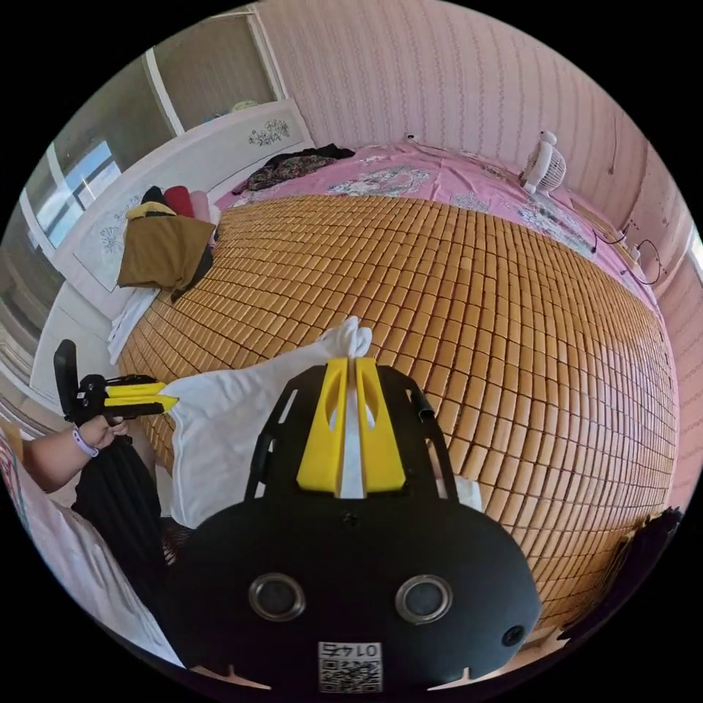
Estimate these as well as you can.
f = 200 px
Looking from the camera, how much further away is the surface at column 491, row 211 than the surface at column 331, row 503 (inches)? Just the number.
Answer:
13.7
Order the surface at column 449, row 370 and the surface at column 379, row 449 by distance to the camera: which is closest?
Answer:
surface at column 379, row 449
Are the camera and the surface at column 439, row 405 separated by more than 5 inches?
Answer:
Yep.
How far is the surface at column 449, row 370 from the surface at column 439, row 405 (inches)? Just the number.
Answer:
1.8
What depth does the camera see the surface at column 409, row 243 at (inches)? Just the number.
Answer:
14.0
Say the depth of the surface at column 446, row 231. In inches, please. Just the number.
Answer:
14.2
